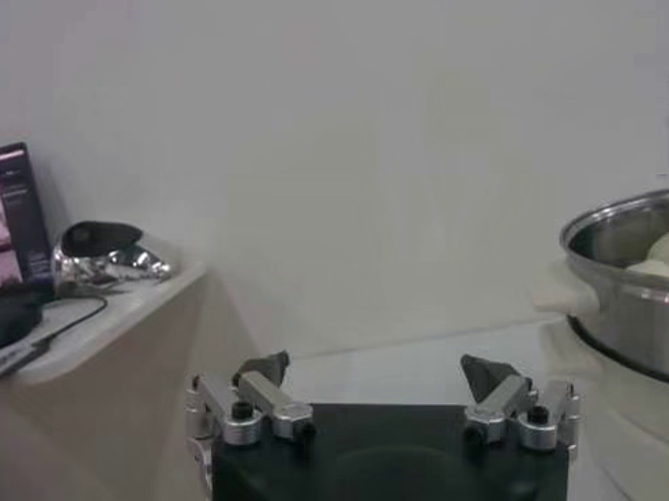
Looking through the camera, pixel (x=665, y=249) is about 40 centimeters away.
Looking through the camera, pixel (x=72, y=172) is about 76 centimeters away.
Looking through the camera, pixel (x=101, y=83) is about 71 centimeters away.
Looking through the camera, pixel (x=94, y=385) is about 85 centimeters away.
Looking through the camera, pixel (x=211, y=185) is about 73 centimeters away.
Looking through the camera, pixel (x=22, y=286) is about 77 centimeters away.
